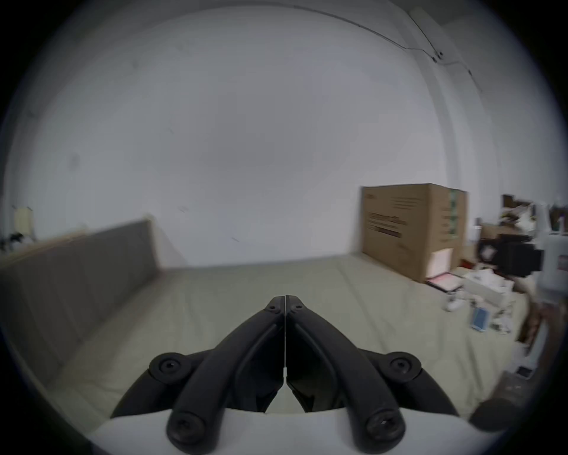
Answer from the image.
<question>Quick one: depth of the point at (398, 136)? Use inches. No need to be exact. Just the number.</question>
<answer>45</answer>
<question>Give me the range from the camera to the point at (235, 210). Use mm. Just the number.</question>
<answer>1036</answer>
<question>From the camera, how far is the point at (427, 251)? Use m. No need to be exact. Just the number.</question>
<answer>0.62</answer>
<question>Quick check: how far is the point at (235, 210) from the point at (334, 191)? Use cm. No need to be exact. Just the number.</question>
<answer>68</answer>
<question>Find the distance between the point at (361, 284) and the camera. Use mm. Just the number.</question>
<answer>744</answer>
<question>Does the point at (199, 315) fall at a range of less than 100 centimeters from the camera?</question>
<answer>yes</answer>
